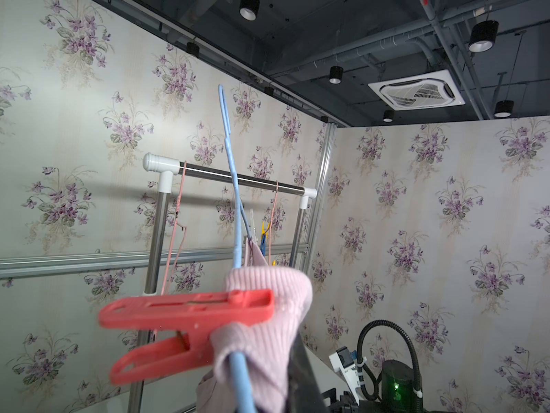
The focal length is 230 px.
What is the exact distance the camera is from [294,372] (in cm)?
6.8

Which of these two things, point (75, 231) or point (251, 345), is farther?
point (75, 231)

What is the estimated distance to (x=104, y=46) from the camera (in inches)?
21.69

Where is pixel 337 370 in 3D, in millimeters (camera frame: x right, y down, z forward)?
(134, 326, 491)

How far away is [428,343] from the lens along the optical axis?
0.742 metres

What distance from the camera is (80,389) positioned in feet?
2.102

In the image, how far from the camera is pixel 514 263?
0.607m

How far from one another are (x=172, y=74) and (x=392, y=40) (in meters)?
2.529

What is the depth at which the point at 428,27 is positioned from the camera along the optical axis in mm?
2033

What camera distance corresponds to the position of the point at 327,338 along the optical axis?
1.026 m

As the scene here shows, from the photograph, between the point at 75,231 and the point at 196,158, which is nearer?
the point at 75,231

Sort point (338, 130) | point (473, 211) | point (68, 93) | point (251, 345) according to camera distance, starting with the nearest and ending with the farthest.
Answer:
point (251, 345)
point (68, 93)
point (473, 211)
point (338, 130)

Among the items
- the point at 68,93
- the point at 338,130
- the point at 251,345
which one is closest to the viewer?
the point at 251,345

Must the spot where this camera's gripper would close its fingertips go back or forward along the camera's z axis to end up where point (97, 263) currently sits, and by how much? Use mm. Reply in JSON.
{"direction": "forward", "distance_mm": 503}

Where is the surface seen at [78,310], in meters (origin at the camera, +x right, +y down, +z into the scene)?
(-0.504, 0.250, 0.614)

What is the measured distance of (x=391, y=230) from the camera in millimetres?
859

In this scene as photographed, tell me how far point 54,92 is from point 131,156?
18.2 cm

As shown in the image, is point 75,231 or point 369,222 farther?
point 369,222

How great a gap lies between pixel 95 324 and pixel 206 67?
0.756 metres

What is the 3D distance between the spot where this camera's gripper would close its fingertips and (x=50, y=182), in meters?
0.676

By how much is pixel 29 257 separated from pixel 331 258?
957 millimetres

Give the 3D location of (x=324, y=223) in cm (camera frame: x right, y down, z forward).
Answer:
(23.6, 7.3, 108.7)

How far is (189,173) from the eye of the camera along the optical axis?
0.425 meters

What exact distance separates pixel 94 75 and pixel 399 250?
102.0cm

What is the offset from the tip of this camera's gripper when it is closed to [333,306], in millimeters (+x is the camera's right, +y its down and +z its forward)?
(258, 363, 922)

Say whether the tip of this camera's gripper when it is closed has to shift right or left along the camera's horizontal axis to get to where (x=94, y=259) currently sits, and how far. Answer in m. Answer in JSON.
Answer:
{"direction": "left", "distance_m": 0.453}

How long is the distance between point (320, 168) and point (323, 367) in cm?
78.8
